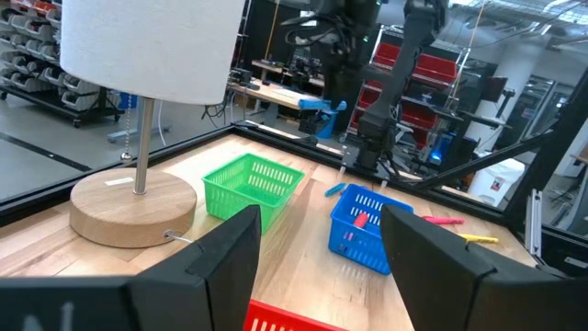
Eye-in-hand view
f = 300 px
Distance and direction, both horizontal and vertical, from the gripper's aim to the white lamp shade at [148, 47]? Use a full sentence.

Before approaching the white lamp shade at [148, 47], the arm must first move 5.6 in left and 2.6 in up.

Give me the depth of the white lamp shade at [148, 47]. Use a full sentence.

In camera coordinates, the white lamp shade at [148, 47] has a depth of 10.3 in.

